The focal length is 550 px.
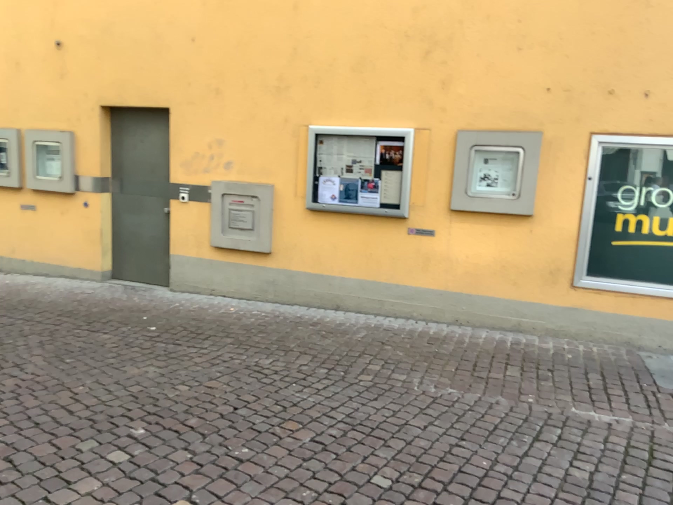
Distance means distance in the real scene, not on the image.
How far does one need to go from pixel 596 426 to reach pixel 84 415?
2979 millimetres

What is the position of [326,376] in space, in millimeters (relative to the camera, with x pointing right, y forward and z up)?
(-36, 3992, -888)

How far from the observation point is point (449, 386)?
3.85m

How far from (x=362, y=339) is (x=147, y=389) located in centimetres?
203

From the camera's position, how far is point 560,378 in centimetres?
402

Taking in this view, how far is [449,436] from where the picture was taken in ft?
10.2

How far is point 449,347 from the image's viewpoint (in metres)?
4.72

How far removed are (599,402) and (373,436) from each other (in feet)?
5.39

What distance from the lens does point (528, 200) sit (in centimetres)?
495

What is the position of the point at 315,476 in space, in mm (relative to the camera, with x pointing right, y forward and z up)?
(-74, 2625, -1057)

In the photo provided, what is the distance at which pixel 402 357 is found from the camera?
14.6ft

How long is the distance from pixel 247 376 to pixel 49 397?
4.09 ft

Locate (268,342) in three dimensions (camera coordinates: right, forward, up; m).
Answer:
(-0.55, 4.87, -0.78)

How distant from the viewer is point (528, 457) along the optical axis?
2.90 m

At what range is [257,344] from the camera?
4.77 m

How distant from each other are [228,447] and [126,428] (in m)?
0.59

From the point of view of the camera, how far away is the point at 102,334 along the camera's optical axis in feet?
16.1
